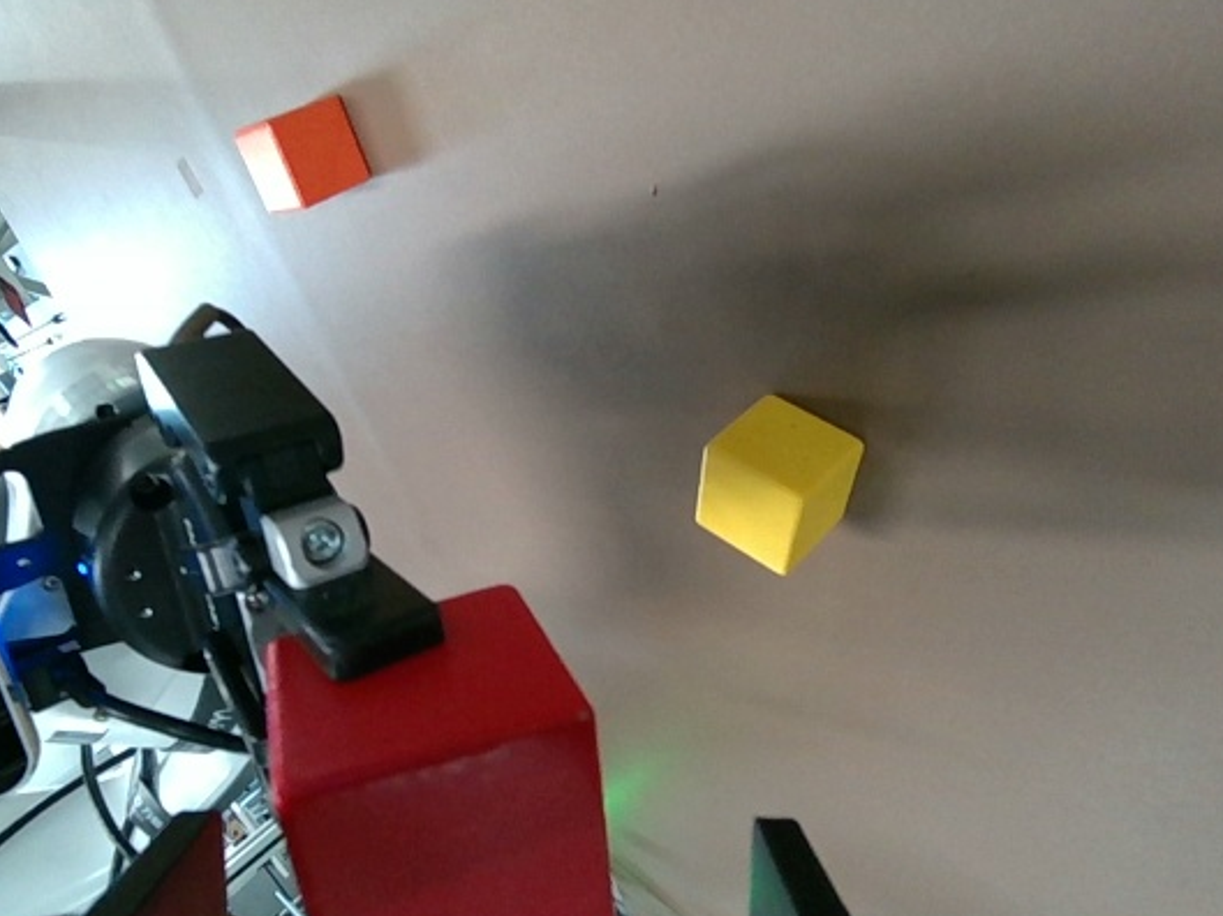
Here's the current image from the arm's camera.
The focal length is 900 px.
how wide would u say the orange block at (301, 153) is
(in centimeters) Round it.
7 cm
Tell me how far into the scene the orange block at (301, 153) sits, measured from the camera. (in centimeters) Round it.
51 cm
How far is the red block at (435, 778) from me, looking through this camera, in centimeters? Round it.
15 cm
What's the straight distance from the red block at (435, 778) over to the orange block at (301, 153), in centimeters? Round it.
45 cm
